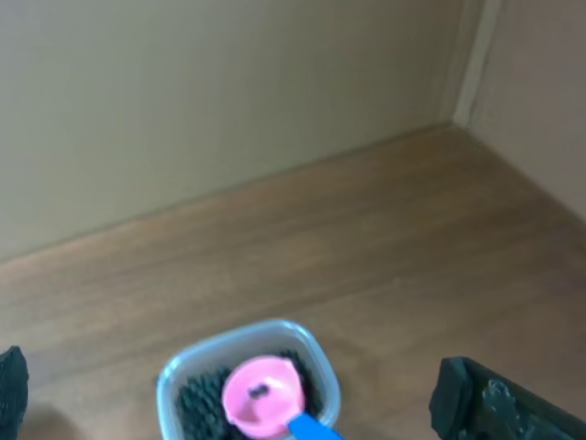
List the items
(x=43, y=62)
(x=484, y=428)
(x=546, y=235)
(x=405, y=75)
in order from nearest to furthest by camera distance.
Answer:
(x=484, y=428), (x=43, y=62), (x=546, y=235), (x=405, y=75)

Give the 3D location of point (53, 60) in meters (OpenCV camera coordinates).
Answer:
(-0.273, -0.183, 0.460)

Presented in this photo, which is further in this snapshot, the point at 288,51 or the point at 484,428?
the point at 288,51

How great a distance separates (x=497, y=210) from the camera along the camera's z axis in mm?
636

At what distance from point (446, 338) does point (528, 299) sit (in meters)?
0.112

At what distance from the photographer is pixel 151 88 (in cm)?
53.0

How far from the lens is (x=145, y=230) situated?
63.5cm

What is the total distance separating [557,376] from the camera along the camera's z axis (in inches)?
18.47

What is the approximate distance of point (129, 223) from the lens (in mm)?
646

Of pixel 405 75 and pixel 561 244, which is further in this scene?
pixel 405 75

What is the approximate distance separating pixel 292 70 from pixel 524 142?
35.4 cm

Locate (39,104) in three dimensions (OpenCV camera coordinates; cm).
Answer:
(-30.6, -14.0, 48.4)

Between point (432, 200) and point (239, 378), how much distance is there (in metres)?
0.389

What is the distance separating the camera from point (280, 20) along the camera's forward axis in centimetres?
54.4

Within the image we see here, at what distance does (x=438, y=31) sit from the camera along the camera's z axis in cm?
65.4

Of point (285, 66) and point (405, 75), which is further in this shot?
point (405, 75)

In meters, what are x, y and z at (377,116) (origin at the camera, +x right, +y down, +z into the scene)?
(0.133, -0.167, 0.718)

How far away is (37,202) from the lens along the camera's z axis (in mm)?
565

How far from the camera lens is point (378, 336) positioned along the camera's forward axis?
50.3cm

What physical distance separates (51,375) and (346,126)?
0.547 m

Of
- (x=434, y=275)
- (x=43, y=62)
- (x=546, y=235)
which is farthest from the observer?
(x=546, y=235)

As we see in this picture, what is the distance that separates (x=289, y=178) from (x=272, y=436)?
1.362 ft

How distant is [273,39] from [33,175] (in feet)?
1.200
